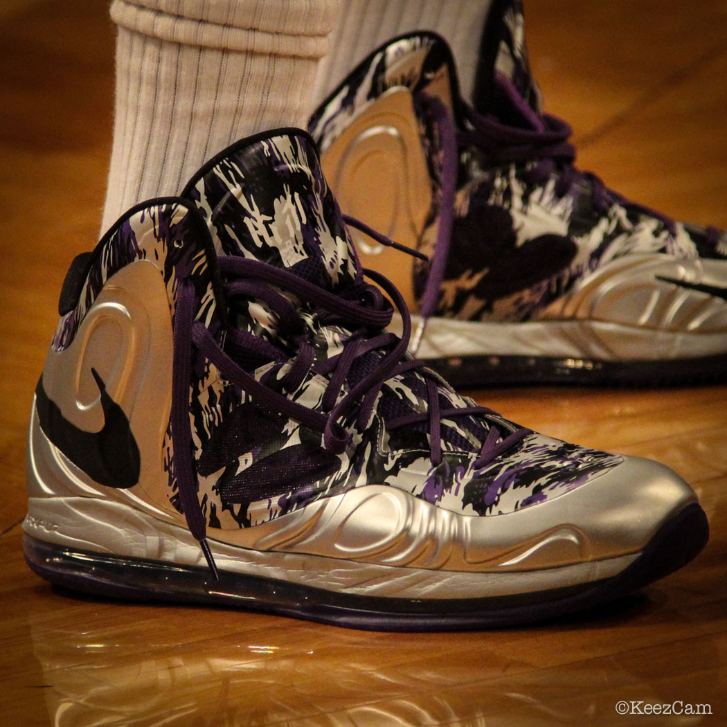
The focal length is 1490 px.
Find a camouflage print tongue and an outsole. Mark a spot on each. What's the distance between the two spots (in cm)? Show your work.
Camouflage print tongue: pixel (275, 208), depth ~ 70.0 cm
Outsole: pixel (349, 605), depth ~ 68.7 cm
Offset in the image plane ~ 18.8 cm
Depth offset = 70.0 - 68.7 = 1.3 cm
Total distance = sqrt(offset in the image plane**2 + depth offset**2) = sqrt(18.8**2 + 1.3**2) = 18.8 cm
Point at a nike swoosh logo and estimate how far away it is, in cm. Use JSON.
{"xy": [93, 447], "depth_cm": 71.7}
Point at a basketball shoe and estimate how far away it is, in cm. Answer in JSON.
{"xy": [303, 435], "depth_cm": 69.3}
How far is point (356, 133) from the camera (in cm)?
94.5
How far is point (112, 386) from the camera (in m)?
0.706
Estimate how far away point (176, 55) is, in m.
0.692
